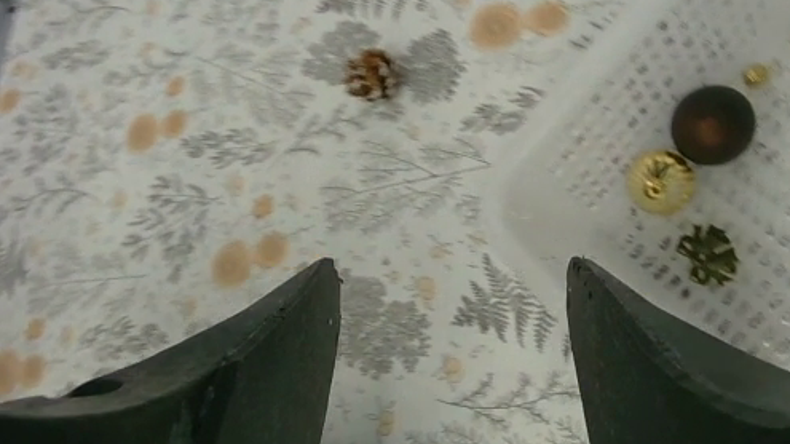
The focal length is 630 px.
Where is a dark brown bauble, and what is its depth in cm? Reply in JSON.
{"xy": [714, 118], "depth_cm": 35.3}
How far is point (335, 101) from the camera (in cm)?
51.8
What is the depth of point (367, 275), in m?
0.47
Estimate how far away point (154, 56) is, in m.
0.62
